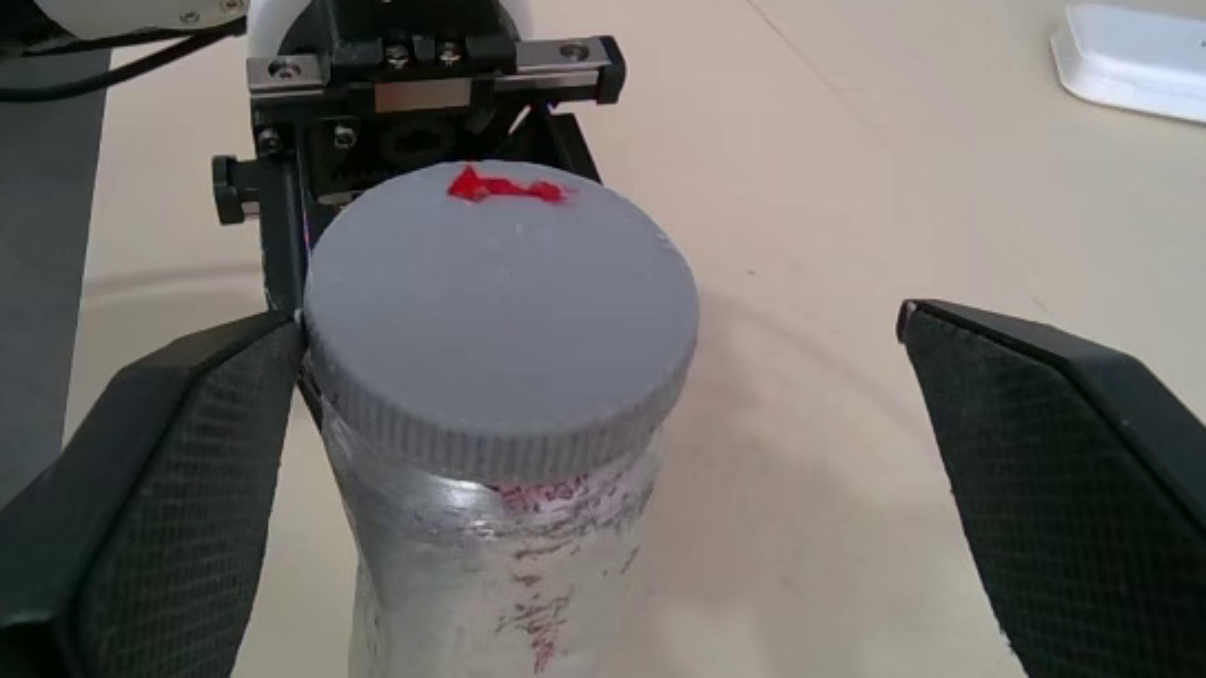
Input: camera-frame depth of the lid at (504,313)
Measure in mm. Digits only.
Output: 103
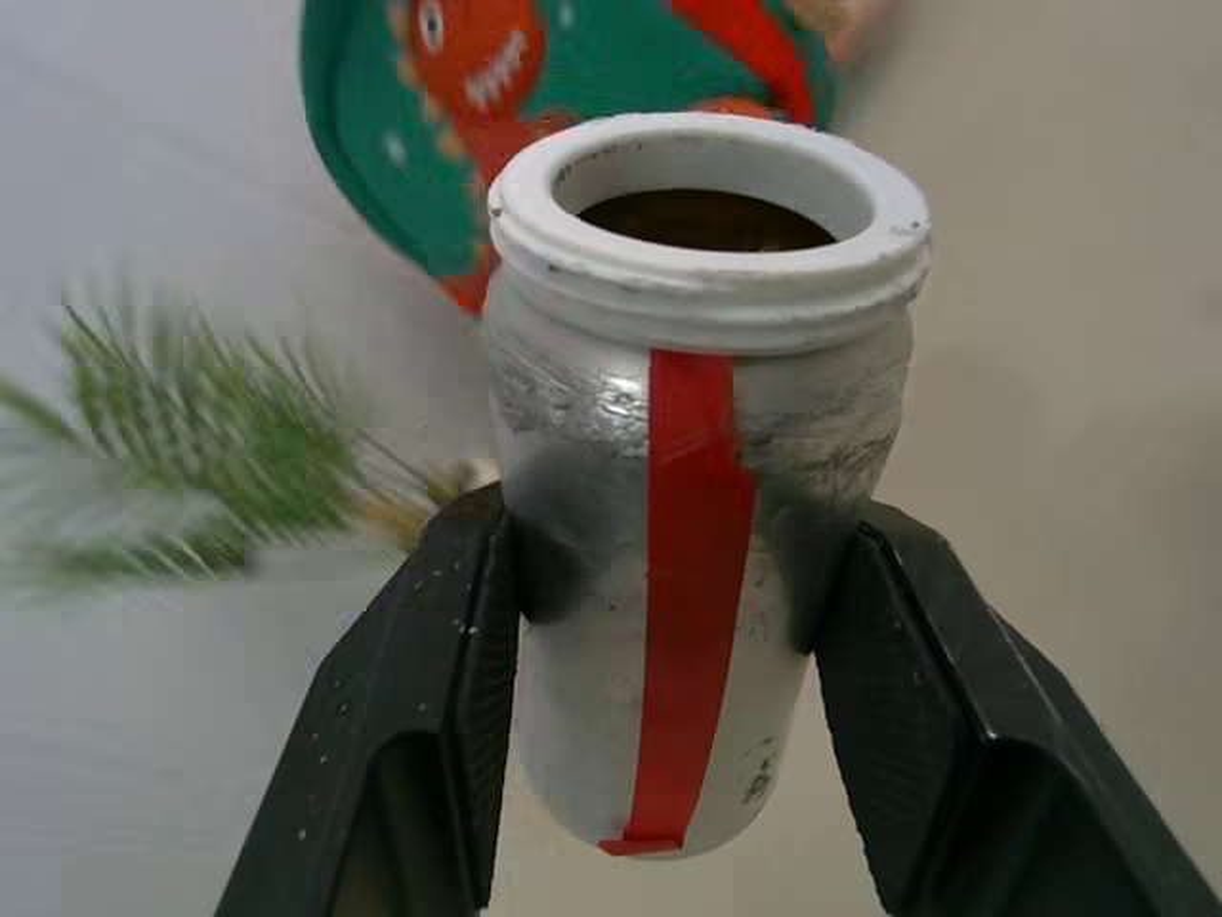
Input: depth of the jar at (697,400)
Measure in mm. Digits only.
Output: 63
